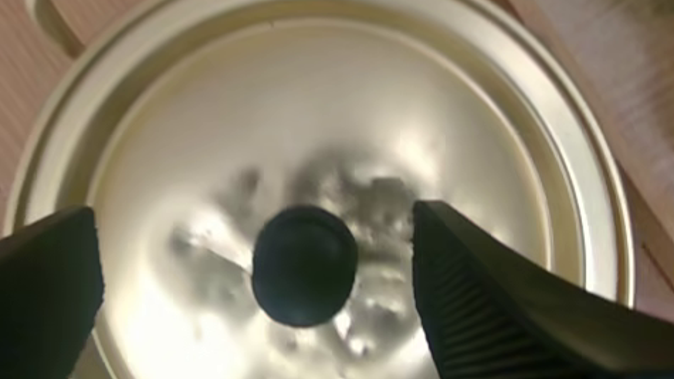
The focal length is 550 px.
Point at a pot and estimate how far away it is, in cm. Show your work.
Location: (342, 83)
Edges: (17, 177), (617, 177)
Size in pixels = 617 - 17 = 600 px
Actual size ≈ 16.5 cm
Distance = focal length * actual size / size in pixels = 550 * 16.5 / 600 = 15.1 cm
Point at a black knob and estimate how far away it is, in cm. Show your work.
Location: (304, 254)
Edges: (305, 206), (305, 327)
Size in pixels = 327 - 206 = 121 px
Actual size ≈ 2.7 cm
Distance = focal length * actual size / size in pixels = 550 * 2.7 / 121 = 12.3 cm
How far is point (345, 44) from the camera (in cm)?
15.8
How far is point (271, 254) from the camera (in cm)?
12.5
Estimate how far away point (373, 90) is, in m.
0.156
